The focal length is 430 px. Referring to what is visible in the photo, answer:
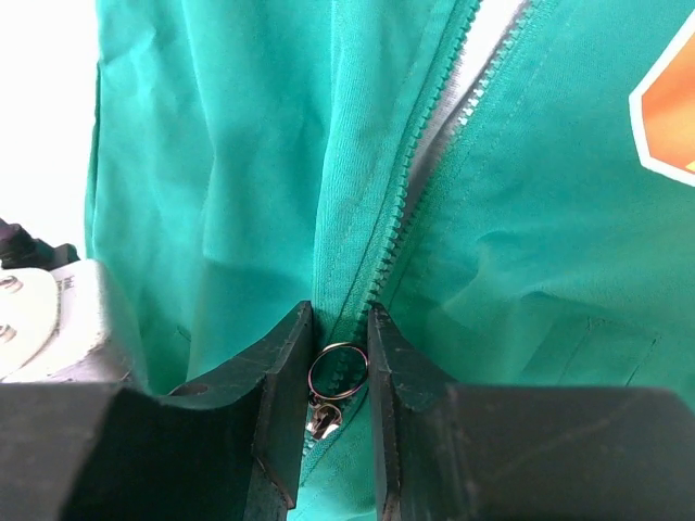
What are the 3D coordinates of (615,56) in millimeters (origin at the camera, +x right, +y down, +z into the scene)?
(80, -62, 131)

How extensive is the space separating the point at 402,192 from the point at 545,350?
0.084 meters

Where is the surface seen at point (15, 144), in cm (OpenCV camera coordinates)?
(-18.9, -6.2, 23.3)

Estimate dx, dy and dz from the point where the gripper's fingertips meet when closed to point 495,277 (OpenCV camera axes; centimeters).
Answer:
(5.7, -1.2, 0.7)

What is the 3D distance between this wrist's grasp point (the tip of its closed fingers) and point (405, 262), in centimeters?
3.2

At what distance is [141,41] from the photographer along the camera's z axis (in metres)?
0.175

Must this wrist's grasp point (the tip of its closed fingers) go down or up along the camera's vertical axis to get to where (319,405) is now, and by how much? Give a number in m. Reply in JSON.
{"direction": "down", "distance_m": 0.031}

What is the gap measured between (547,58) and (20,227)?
16.8 cm

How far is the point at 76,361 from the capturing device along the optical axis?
98 millimetres

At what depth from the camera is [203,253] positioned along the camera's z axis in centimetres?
18.0

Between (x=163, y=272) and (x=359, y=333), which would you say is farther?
(x=163, y=272)

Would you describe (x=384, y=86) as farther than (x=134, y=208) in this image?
No

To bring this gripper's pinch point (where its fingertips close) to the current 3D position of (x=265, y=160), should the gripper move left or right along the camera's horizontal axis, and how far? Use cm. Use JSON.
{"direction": "left", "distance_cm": 3.0}

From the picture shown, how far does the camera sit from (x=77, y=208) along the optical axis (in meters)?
0.229

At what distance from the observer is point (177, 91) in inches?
7.04

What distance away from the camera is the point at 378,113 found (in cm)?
13.4

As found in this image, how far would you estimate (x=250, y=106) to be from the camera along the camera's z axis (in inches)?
6.32

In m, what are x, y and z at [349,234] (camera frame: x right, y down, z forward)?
(-0.003, -0.007, 0.138)

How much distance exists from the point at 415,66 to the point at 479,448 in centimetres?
12.8

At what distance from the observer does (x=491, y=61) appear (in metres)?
0.139

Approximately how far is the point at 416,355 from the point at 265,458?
38 millimetres

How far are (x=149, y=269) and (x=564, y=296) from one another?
0.602 ft

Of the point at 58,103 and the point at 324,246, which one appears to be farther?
the point at 58,103

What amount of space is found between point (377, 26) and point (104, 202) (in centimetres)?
15.2

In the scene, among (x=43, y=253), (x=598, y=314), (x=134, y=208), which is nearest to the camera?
(x=43, y=253)

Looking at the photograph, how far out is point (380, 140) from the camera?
13.5cm

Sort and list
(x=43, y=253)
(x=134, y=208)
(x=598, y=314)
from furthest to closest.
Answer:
(x=134, y=208) → (x=598, y=314) → (x=43, y=253)
